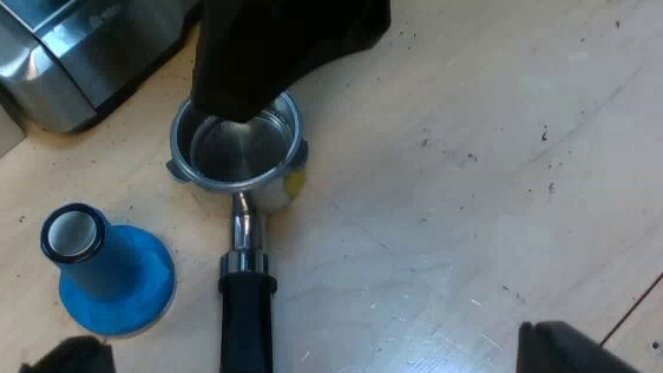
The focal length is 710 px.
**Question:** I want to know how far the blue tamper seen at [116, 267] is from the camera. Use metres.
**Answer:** 0.285 meters, roughly.

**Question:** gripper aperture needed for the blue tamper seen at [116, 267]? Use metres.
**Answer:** Close to 0.047 meters.

